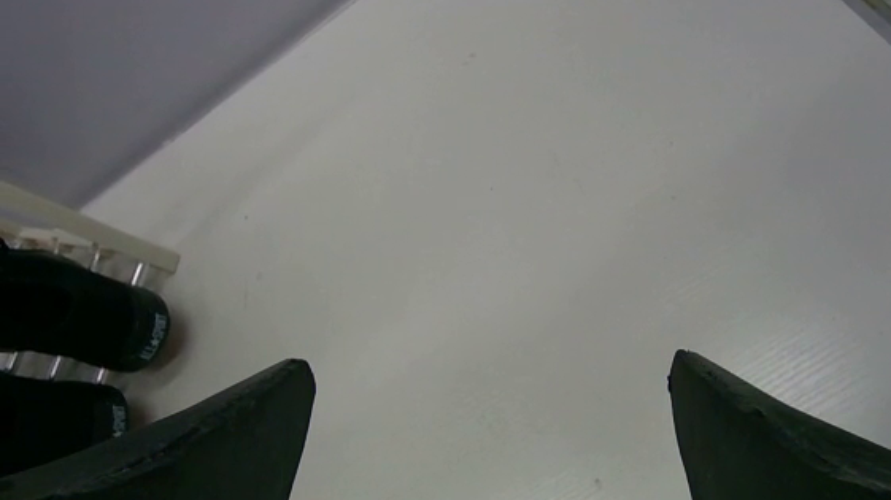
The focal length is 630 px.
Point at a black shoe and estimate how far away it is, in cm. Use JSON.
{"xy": [61, 308], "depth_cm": 44.2}
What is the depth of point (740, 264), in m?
0.367
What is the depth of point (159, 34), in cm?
50.3
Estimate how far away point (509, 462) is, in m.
0.381
